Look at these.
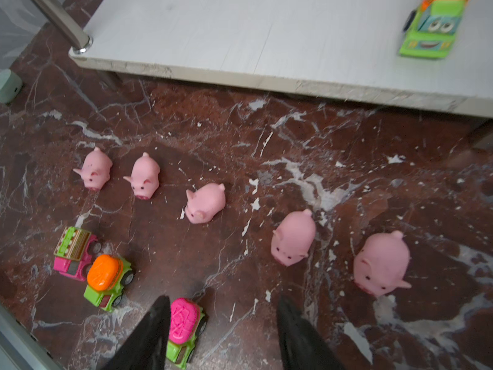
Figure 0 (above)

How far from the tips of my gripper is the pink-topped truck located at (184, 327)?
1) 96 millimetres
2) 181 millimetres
1
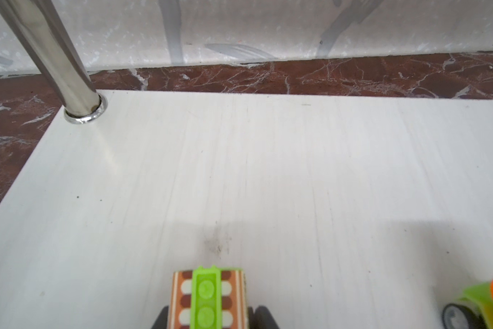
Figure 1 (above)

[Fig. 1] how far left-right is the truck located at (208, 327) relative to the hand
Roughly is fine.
3 millimetres to the left
